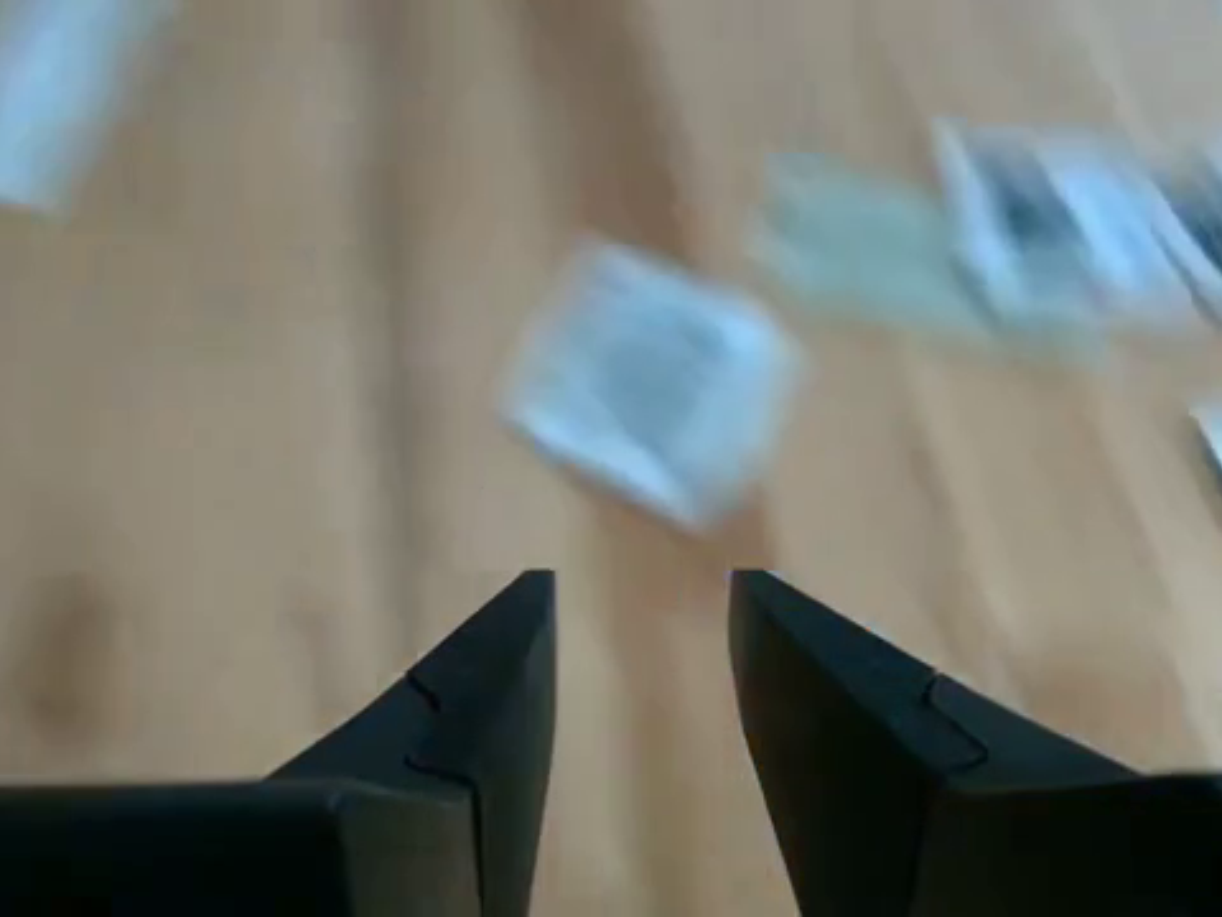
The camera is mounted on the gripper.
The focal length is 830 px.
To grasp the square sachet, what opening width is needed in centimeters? ~6.5 cm
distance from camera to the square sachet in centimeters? ~20.0 cm
